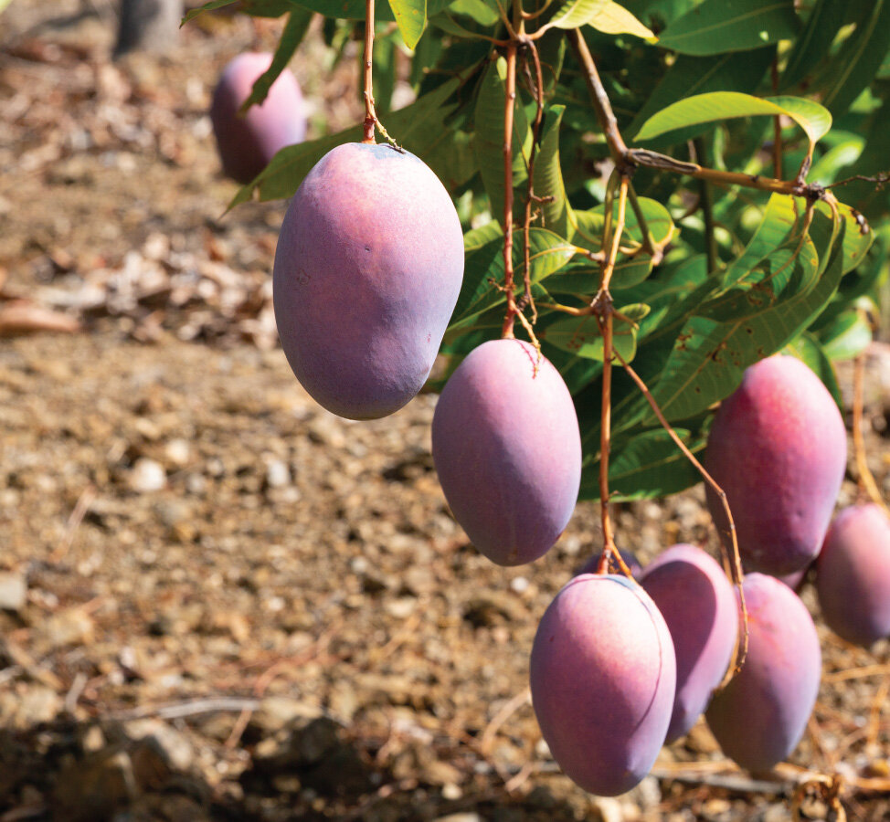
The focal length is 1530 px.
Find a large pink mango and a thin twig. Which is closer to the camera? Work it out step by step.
Large pink mango: at (366, 277), depth: about 64.3 cm
Thin twig: at (725, 502), depth: about 76.1 cm
Compare the depths: 64.3 < 76.1
Answer: large pink mango
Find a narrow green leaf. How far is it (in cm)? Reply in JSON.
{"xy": [744, 335], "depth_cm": 82.7}
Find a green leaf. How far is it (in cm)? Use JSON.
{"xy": [398, 123], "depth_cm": 86.4}
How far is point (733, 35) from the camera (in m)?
0.872
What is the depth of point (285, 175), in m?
0.876
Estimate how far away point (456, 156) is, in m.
0.885
